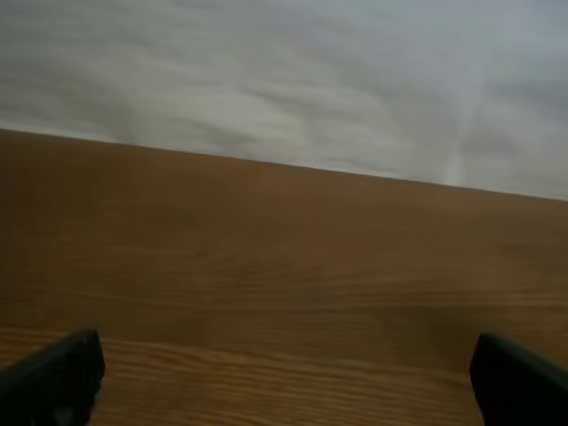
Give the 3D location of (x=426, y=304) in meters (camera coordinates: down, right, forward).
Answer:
(0.091, 0.142, 0.380)

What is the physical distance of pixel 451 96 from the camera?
57.9 cm

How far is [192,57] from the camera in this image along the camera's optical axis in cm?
56.8

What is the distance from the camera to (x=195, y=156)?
63.0cm

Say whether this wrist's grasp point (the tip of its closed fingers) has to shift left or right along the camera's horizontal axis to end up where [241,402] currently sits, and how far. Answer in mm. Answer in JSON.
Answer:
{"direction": "left", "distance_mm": 30}

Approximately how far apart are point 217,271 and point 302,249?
103 mm

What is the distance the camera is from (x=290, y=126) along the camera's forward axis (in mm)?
613

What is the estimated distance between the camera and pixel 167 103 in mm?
602

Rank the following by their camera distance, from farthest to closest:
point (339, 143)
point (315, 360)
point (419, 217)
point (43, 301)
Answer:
point (339, 143) > point (419, 217) > point (43, 301) > point (315, 360)

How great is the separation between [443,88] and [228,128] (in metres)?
0.334

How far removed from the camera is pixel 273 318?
1.119 feet

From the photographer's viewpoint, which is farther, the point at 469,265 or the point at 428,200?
the point at 428,200

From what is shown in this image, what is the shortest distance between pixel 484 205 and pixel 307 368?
17.27 inches

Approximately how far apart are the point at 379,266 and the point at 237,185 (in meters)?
0.240

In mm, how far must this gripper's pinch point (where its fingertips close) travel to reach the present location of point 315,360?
228

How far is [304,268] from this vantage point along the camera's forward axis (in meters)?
0.409

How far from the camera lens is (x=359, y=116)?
600 millimetres

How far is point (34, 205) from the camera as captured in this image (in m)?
0.453

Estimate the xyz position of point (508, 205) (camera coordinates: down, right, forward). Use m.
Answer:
(-0.012, 0.356, 0.607)

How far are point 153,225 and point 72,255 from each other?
0.296ft

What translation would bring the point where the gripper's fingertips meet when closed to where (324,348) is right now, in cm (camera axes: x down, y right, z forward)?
(7.7, 3.4, 22.3)

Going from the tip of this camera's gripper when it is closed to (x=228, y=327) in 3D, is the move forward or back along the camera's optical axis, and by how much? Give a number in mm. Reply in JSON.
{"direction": "forward", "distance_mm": 231}

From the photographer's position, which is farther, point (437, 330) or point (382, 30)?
point (382, 30)

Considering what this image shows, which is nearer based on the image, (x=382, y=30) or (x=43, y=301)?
(x=43, y=301)

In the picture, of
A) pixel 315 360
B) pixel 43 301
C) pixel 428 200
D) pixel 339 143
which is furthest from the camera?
pixel 339 143

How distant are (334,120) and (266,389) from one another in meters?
0.436

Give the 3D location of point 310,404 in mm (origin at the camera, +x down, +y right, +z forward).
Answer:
(137, 19, 274)
